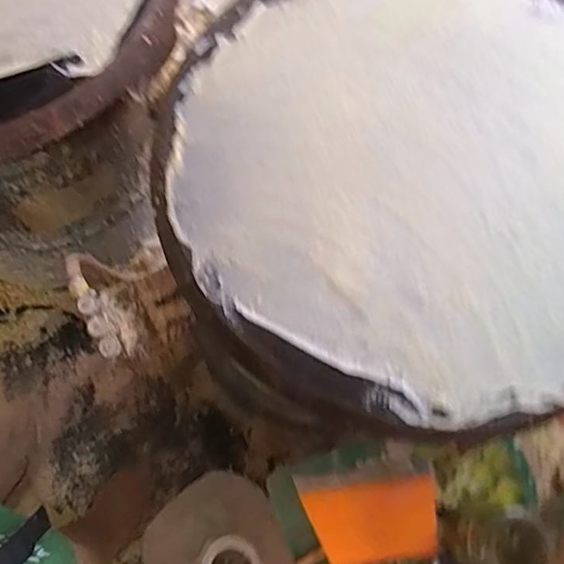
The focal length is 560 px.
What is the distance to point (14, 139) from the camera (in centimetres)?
67.3

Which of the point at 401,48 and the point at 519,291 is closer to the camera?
the point at 519,291

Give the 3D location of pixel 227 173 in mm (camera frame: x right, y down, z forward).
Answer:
(-67, -126, 665)

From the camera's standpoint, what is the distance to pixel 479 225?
68.5 cm

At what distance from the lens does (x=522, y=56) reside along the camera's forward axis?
2.477ft

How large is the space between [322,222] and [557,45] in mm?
390

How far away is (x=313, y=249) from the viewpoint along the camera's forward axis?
64.6cm

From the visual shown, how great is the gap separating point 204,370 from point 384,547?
0.696 metres

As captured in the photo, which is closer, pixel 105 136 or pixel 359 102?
pixel 359 102

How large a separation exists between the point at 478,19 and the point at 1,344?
1.178 meters

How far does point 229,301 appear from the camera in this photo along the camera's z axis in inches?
24.47

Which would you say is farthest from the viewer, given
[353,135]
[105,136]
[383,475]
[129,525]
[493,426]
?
[129,525]

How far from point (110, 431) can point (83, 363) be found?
17.9 centimetres

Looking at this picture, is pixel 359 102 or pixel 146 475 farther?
pixel 146 475

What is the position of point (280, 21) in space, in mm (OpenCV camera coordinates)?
(-7, -328, 742)

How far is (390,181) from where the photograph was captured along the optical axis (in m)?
0.684

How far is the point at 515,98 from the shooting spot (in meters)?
0.734

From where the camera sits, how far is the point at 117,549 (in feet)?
3.873

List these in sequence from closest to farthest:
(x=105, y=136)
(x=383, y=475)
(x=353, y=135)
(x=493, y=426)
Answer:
(x=493, y=426) < (x=353, y=135) < (x=383, y=475) < (x=105, y=136)

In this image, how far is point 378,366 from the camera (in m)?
0.616

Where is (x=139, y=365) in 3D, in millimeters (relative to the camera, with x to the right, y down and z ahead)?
(-350, 206, 1322)

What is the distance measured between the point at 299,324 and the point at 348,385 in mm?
85

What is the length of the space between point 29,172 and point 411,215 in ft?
1.806
